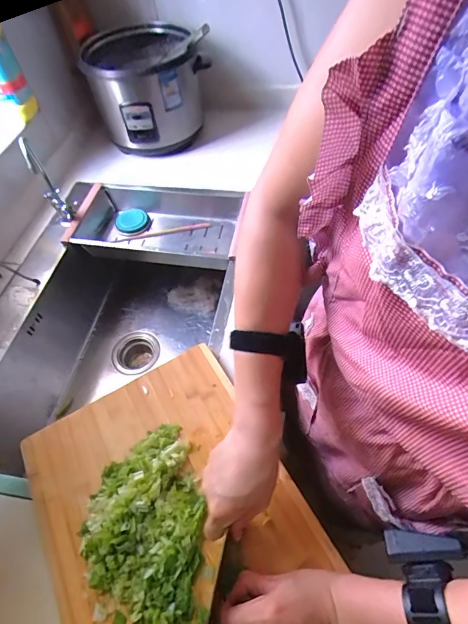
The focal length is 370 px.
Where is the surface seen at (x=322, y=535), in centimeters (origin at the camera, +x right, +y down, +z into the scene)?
(10.7, 27.0, 45.1)

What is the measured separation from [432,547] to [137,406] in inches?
15.86

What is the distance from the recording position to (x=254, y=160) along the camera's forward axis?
116.4 cm

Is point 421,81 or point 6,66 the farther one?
point 6,66

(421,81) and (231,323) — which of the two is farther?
(231,323)

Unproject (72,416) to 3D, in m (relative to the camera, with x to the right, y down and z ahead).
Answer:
(-0.240, 0.156, 0.556)

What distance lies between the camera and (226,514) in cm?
38.8

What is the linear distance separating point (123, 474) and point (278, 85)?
1133 millimetres

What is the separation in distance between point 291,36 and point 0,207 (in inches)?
31.50

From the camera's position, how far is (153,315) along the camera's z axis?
938mm

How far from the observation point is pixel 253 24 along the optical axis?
0.976 meters

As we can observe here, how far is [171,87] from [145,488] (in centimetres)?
79.6

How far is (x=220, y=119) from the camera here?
3.274 feet

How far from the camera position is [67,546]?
461 mm

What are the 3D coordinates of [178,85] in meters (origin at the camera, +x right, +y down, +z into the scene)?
(-0.124, -0.509, 0.837)

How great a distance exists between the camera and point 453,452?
0.829ft

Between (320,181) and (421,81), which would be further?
(320,181)

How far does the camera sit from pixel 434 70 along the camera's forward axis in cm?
18.2

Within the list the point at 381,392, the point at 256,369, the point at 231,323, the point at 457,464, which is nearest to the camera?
the point at 457,464

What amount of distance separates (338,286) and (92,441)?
417 mm

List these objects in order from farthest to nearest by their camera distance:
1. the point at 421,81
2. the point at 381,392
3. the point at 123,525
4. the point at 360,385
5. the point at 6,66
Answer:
the point at 6,66
the point at 123,525
the point at 360,385
the point at 381,392
the point at 421,81

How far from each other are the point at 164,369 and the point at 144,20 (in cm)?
81.2

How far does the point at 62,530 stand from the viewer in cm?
47.2
